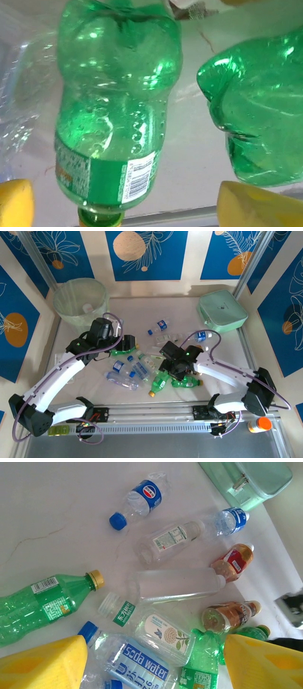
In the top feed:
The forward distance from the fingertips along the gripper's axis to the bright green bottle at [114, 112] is 4.6 cm.
